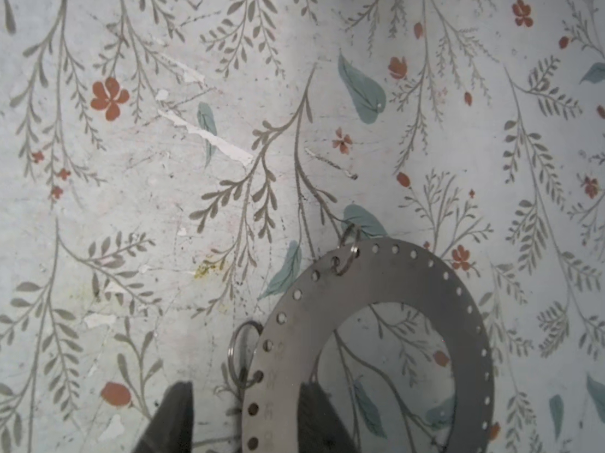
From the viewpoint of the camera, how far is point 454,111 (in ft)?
0.671

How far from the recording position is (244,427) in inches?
6.00

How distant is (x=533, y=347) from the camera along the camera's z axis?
231mm

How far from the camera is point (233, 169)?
149 mm

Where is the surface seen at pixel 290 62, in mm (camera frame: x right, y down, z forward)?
(-6, -69, 160)

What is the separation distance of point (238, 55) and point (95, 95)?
0.060m

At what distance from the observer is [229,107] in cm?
14.7

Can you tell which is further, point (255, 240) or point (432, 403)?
point (432, 403)

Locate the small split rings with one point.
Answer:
(240, 345)

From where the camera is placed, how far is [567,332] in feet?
0.798

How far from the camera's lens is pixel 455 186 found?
0.671 feet

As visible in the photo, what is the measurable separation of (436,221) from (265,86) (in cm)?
10.8

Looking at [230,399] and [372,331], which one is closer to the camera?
[230,399]

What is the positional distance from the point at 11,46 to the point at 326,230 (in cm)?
13.9

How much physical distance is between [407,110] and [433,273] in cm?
7.7

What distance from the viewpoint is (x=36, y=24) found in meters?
0.113

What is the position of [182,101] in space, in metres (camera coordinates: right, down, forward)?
(-0.048, -0.047, 0.138)

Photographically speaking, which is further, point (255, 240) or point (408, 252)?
point (408, 252)
